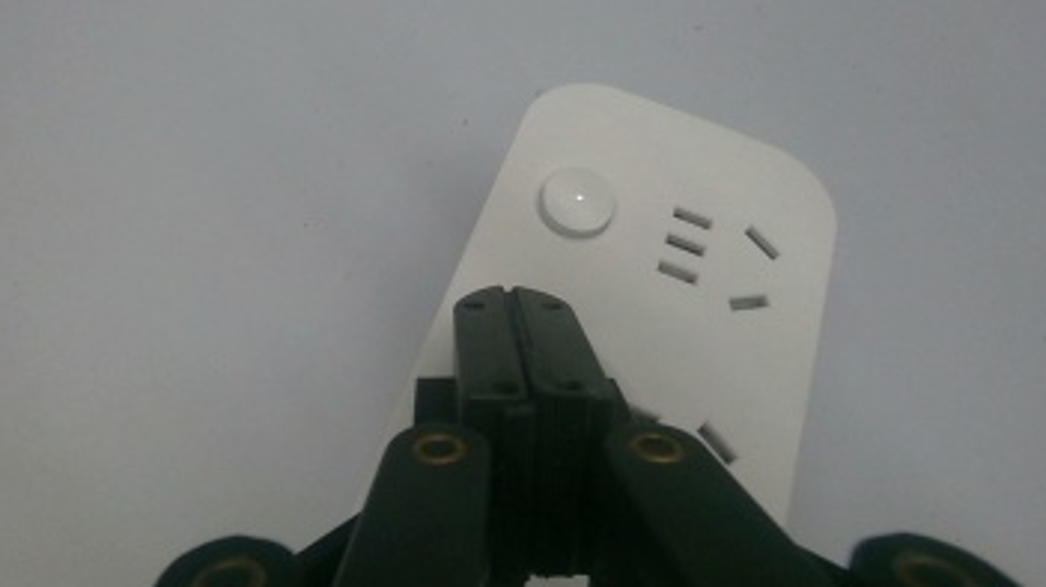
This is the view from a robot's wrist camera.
The width of the small round button is 0.6 inches.
In this image, the depth of the small round button is roughly 5.0 inches.
As far as I can tell, the power strip at <657, 219> is 5.0 inches from the camera.
